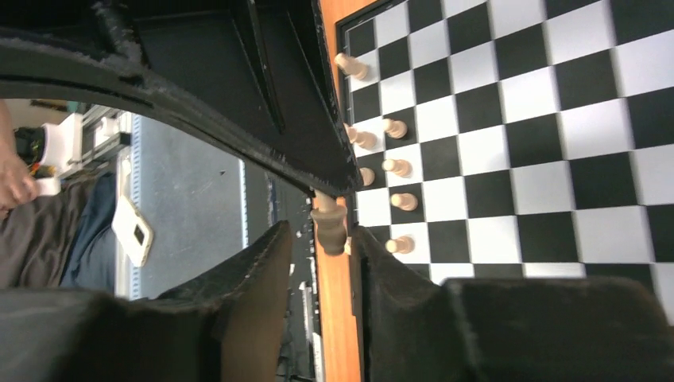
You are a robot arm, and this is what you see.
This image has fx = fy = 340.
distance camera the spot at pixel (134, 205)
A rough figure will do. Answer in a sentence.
The spot at pixel (134, 205) has a depth from the camera of 0.71 metres.

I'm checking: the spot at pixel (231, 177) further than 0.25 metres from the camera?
Yes

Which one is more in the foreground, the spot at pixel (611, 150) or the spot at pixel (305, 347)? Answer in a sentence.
Checking the spot at pixel (611, 150) against the spot at pixel (305, 347), the one with less depth is the spot at pixel (611, 150).

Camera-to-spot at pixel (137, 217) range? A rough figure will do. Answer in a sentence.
Seen from the camera, the spot at pixel (137, 217) lies at a depth of 0.68 metres.

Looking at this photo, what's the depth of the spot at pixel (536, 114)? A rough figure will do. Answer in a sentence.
Looking through the camera, the spot at pixel (536, 114) is about 0.25 metres away.

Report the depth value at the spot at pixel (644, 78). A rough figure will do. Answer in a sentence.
From the lens, the spot at pixel (644, 78) is about 0.22 metres away.

